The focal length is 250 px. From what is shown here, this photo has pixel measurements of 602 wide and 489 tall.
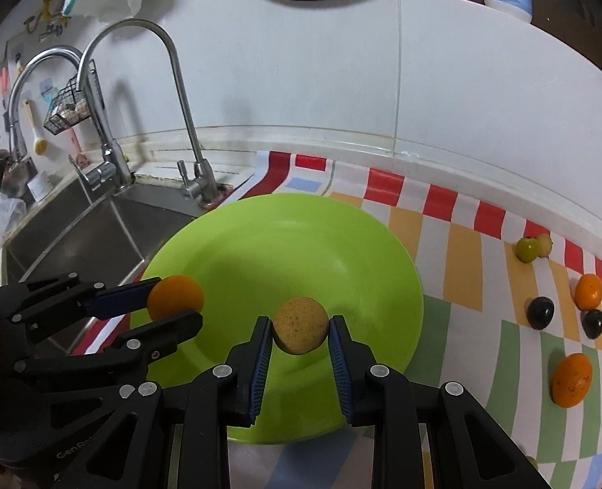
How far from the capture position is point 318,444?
109 mm

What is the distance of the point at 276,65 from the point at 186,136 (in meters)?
0.221

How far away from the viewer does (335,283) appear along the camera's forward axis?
19.0 cm

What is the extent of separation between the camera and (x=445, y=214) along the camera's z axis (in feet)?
0.824

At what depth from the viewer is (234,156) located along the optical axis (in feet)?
1.204

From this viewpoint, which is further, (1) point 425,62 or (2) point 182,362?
(1) point 425,62

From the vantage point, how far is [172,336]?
0.114 metres

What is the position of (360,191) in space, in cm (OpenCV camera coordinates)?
(7.0, -6.3, 29.0)

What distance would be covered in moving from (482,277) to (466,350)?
0.081m

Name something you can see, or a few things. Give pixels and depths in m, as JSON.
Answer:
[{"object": "speckled tan fruit", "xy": [301, 325], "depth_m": 0.110}]

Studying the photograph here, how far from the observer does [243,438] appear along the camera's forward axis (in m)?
0.100

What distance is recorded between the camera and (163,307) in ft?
0.440

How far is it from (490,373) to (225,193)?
357 mm

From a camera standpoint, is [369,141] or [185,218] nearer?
[369,141]

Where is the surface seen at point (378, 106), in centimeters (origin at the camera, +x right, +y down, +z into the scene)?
(8.8, -15.8, 24.8)

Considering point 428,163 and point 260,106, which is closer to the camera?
point 428,163

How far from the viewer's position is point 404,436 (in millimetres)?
45

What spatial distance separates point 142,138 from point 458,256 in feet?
2.033
